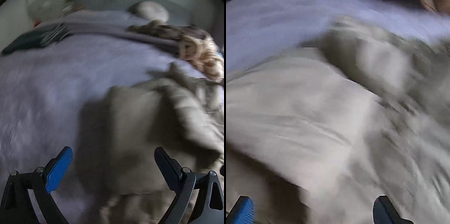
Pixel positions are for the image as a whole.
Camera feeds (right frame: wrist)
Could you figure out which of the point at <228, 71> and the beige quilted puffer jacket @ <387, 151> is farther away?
the point at <228, 71>

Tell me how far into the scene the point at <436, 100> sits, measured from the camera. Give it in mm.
228 millimeters

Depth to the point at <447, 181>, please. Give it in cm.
19.8 centimeters

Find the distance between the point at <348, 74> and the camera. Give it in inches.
9.4 inches

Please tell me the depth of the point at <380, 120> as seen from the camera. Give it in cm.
23.9 centimeters

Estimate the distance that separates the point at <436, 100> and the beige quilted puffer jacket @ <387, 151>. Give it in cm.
8.4 centimeters

